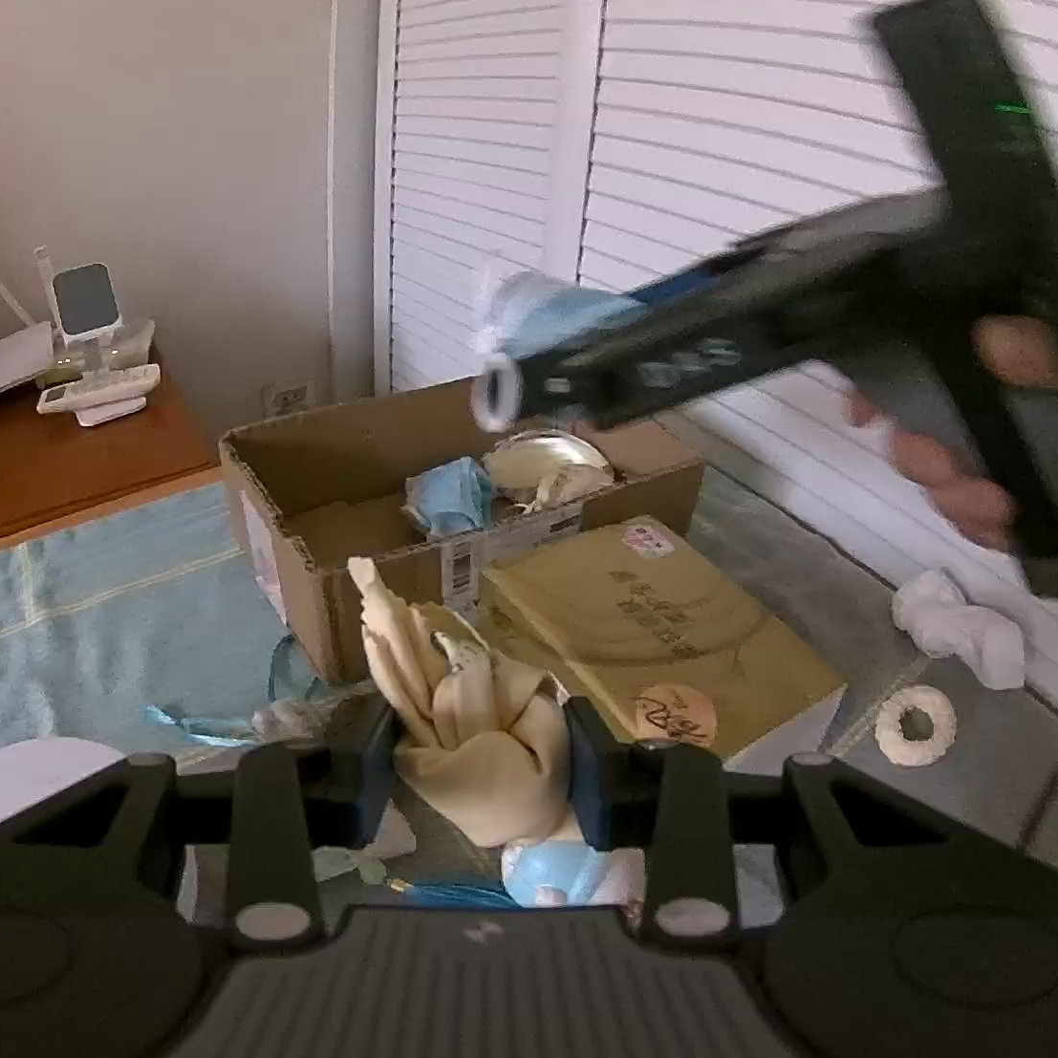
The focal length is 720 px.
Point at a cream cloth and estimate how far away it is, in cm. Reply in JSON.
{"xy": [482, 747], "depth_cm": 13.0}
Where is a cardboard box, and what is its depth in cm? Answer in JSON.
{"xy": [620, 610], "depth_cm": 27.7}
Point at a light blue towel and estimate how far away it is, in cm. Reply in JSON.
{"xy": [57, 636], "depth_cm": 32.5}
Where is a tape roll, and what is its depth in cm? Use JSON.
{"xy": [912, 752], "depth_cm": 27.5}
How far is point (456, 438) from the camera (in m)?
0.435
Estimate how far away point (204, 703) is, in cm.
30.1
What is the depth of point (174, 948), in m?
0.052
